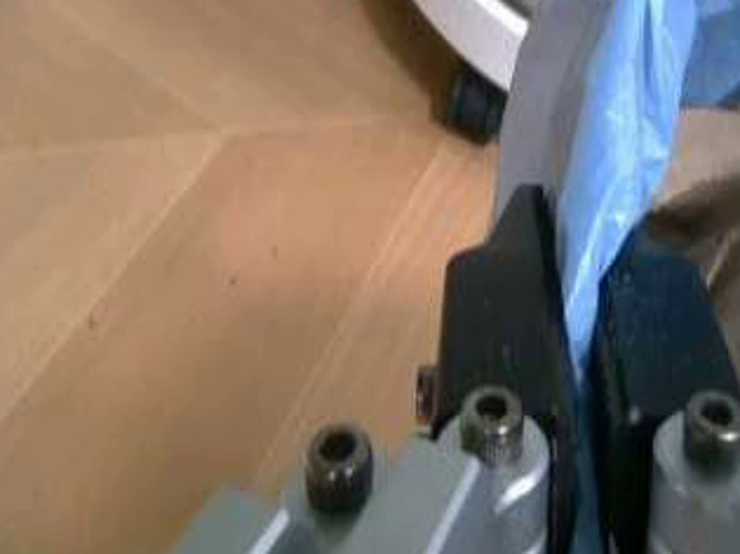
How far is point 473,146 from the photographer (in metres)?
0.647

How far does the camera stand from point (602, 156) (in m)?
0.100

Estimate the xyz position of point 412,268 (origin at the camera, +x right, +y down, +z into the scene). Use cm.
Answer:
(3.5, -0.5, 58.1)

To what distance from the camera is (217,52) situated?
644 mm

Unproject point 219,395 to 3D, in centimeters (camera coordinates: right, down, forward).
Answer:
(-9.3, 5.7, 51.4)

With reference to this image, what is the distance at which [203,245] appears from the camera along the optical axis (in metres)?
0.562

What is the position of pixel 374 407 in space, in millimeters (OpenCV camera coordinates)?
(6, 66, 524)

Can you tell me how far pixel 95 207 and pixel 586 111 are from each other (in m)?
0.507

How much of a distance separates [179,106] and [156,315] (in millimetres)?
143

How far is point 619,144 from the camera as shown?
10.1 cm

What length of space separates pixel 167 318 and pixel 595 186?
18.14 inches

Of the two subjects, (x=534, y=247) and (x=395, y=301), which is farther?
(x=395, y=301)

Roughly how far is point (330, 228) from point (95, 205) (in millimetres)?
161

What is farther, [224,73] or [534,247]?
[224,73]

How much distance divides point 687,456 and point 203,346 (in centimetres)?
46.7

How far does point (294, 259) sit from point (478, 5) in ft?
0.654

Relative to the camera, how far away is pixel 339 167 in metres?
0.612

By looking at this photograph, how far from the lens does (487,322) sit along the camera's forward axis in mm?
97

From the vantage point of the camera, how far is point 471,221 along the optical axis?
610mm

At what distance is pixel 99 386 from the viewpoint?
0.504m
